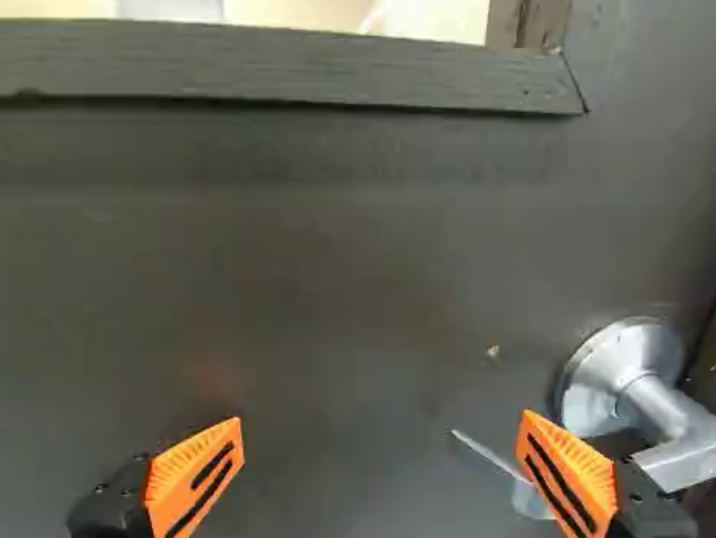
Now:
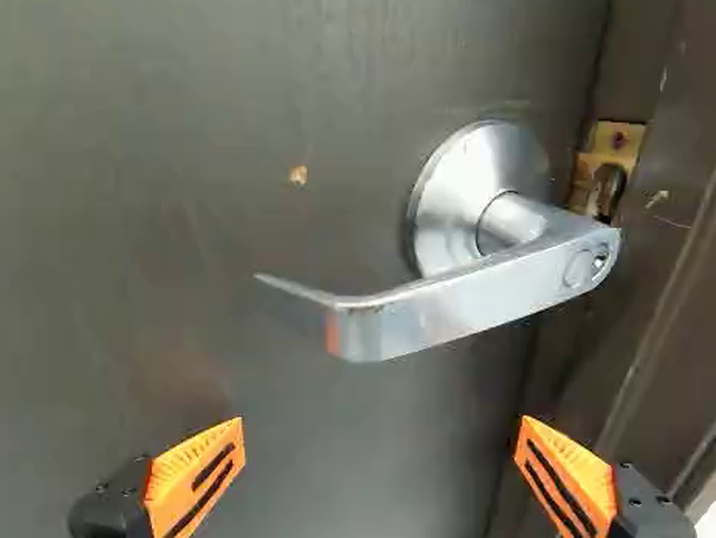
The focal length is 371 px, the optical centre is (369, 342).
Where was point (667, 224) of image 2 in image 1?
out of view
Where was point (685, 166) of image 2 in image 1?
out of view
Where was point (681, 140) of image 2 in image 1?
out of view
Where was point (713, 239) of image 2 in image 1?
out of view
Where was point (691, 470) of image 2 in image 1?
out of view
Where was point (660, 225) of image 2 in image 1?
out of view
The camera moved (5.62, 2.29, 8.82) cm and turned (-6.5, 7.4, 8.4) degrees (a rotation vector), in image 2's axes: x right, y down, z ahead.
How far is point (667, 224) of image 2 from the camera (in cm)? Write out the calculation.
Match in image 1: out of view, so can't triangulate
Depth ≈ 16.8 cm
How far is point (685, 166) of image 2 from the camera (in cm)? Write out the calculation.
Match in image 1: out of view, so can't triangulate
Depth ≈ 15.6 cm
